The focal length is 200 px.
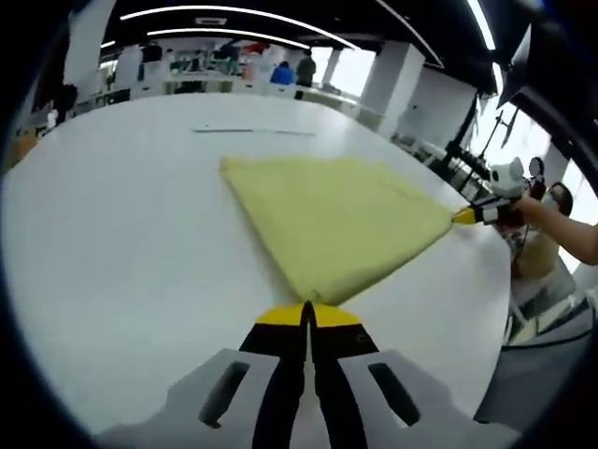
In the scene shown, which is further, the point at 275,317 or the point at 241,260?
the point at 241,260

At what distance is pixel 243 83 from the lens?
173.6 cm

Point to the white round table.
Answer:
(112, 243)

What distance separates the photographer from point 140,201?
0.531 ft

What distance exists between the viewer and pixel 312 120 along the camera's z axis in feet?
1.974

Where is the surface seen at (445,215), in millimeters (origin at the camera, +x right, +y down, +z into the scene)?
(281, -11, 334)

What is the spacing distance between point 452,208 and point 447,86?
15.547 feet

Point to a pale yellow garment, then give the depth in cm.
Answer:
[336, 220], 21.8 cm

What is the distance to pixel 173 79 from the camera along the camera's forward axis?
1344 mm

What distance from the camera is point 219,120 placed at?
39.4 centimetres

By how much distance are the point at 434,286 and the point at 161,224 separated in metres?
0.292

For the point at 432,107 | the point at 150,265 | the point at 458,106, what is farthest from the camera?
the point at 432,107

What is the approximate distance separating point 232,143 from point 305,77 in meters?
4.229

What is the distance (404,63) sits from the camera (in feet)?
8.769

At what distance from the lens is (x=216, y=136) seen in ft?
1.065

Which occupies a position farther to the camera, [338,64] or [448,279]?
[338,64]

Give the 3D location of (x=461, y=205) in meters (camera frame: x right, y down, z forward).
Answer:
(0.452, -0.047, 0.454)

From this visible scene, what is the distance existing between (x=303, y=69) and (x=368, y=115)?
1.723 m

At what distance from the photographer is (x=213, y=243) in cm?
15.7
